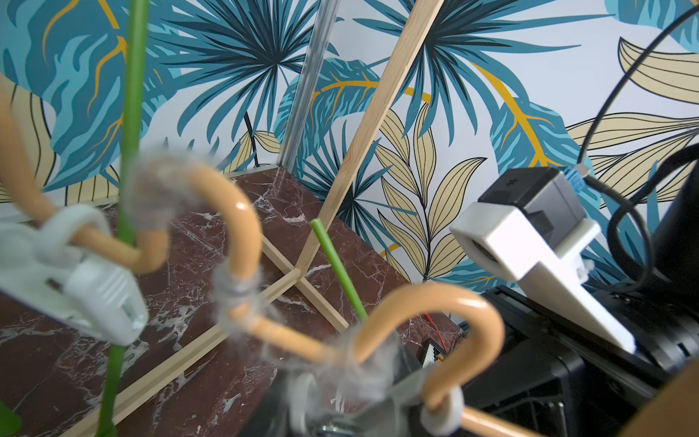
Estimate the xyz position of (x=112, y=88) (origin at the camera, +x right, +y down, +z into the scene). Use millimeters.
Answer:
(-380, -194, 392)

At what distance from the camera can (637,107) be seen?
392 mm

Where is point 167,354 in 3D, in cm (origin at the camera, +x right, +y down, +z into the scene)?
(-24.8, 17.6, 33.4)

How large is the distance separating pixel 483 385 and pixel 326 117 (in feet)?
2.290

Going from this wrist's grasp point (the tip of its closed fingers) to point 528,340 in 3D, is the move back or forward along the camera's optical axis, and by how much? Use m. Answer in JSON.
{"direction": "forward", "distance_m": 0.035}

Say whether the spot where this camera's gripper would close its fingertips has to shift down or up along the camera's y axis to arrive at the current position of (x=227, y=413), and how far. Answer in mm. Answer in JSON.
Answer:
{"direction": "down", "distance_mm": 189}

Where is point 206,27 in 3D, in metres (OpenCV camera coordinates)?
(-0.258, -0.324, 0.445)

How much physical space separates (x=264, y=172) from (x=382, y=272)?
0.432 metres

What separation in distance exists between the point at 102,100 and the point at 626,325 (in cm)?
64.7

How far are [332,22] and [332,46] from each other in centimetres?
4.6

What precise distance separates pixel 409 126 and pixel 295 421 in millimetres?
606

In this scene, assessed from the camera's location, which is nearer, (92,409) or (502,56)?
(92,409)

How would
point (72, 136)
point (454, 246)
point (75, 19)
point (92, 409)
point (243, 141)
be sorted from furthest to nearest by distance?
1. point (243, 141)
2. point (454, 246)
3. point (72, 136)
4. point (75, 19)
5. point (92, 409)

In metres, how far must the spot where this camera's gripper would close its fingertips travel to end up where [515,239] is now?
0.085

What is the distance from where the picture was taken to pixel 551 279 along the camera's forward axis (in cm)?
11.3

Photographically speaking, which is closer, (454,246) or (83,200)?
(83,200)

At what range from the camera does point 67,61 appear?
1.115ft

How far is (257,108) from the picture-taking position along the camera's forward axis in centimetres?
63.5

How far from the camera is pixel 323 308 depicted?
47.1 cm

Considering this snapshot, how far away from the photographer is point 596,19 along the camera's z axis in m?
0.386

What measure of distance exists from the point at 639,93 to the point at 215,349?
755 mm

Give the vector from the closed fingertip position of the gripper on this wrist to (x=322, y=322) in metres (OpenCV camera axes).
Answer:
(-0.051, 0.137, 0.373)

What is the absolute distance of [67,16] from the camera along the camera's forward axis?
1.045ft

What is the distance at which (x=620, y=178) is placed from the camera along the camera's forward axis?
428 millimetres

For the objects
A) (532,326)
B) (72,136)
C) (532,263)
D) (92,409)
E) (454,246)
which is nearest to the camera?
(532,263)

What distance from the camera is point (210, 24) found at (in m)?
0.447

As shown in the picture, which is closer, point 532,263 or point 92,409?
point 532,263
